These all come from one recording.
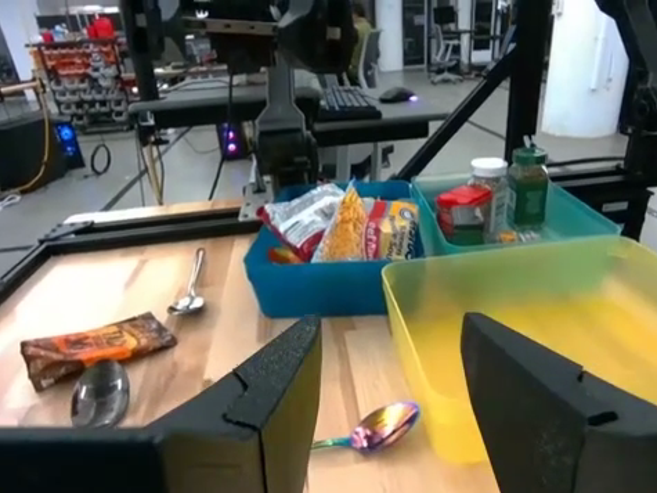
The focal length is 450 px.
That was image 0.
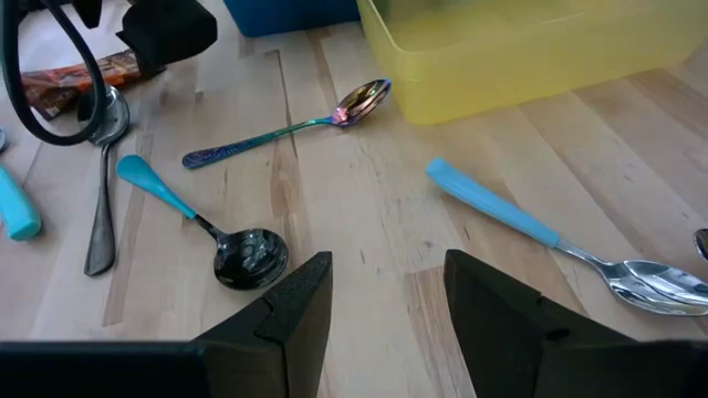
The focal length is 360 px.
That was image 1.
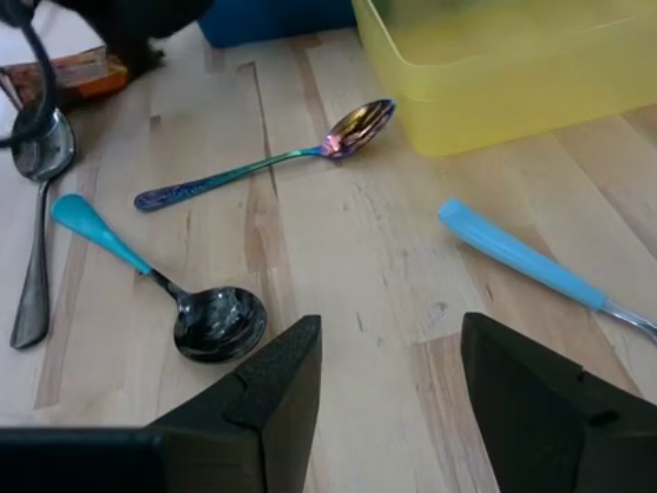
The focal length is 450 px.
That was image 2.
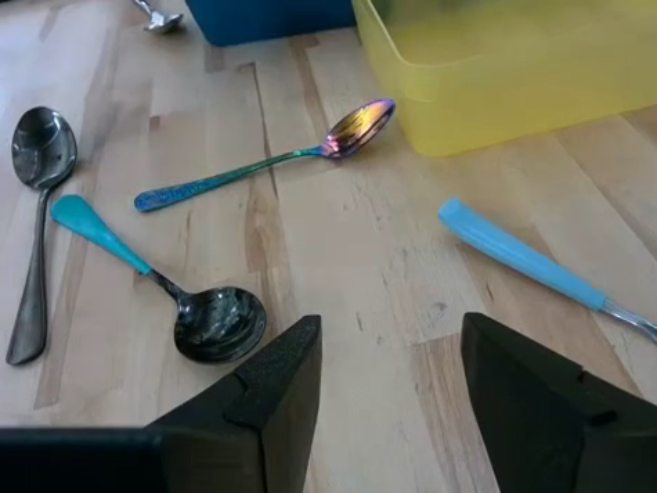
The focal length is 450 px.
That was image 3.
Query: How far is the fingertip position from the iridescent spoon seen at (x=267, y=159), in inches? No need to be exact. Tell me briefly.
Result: It's 8 in.
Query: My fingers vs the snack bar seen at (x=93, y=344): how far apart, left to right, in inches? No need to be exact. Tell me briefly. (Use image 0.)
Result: It comes to 10 in to the left.
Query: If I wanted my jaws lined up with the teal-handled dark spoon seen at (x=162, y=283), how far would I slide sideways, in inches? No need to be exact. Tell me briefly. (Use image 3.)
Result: Close to 4 in to the left.
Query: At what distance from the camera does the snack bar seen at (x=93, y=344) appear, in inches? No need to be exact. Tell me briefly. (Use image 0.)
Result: The depth is 17 in.
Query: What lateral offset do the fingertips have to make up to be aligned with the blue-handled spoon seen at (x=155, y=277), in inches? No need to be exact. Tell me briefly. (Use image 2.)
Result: 5 in to the left, roughly.
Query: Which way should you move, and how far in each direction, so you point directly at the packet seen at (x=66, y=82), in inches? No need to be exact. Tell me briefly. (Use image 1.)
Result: 11 in to the left and 2 in up, roughly.
